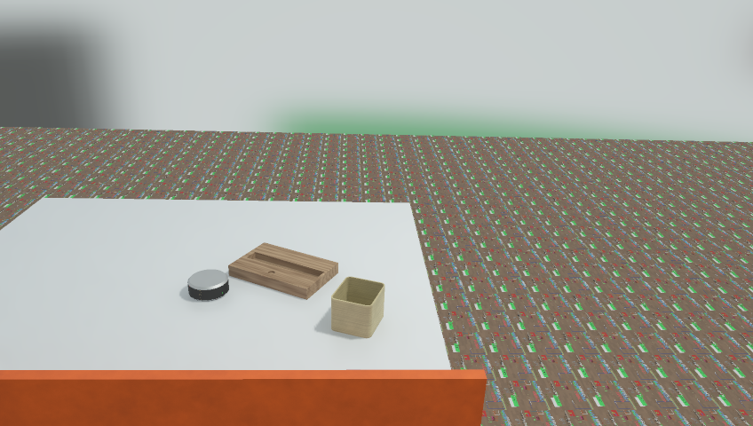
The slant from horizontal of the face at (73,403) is 90 deg.
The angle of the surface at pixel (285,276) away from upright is 90 deg.
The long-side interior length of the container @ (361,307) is 9.0 centimetres.
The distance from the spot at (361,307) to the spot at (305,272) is 27.0 centimetres.
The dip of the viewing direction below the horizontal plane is 23 deg.
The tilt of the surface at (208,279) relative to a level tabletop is 0 deg.
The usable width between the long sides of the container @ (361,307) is 8.0 centimetres.
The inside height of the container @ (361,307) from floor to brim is 7.1 centimetres.
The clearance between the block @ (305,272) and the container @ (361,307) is 8.8 centimetres.
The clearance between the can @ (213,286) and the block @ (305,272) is 3.4 centimetres.
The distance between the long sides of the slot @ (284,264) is 3.2 centimetres.
